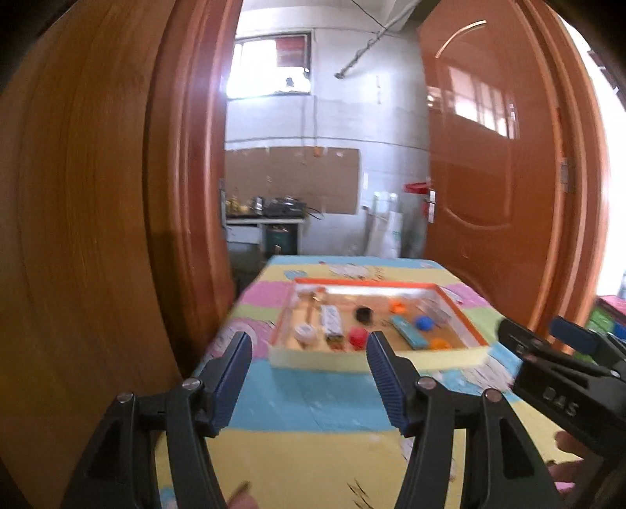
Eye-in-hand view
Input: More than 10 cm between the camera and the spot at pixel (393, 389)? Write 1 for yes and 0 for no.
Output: 0
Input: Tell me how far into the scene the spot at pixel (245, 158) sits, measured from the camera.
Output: The camera is 213.6 cm from the spot at pixel (245, 158).
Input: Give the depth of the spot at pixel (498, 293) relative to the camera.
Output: 64.8 cm or so.
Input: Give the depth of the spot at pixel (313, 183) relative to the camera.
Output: Maybe 221.4 cm.
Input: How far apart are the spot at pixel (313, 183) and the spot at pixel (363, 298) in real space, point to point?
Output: About 197.8 cm, straight-line.
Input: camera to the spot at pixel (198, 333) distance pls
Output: Close to 32.3 cm.
